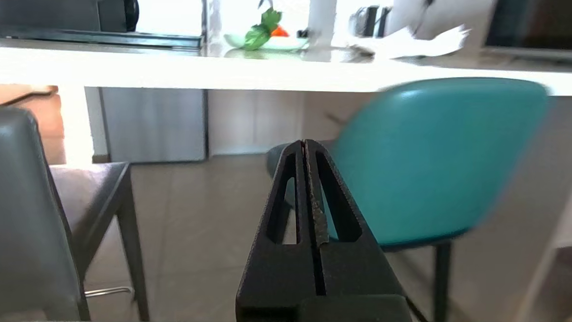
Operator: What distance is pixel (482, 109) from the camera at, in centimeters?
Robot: Around 45.9 cm.
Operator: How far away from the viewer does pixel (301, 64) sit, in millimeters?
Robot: I'd estimate 439 mm.
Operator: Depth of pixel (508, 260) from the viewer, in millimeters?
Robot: About 872 mm.
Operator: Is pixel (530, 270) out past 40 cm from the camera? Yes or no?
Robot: yes
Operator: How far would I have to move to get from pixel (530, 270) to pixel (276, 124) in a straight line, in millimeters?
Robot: Approximately 1850 mm.
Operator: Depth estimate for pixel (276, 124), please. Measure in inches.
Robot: The camera is 95.8 in from pixel (276, 124).
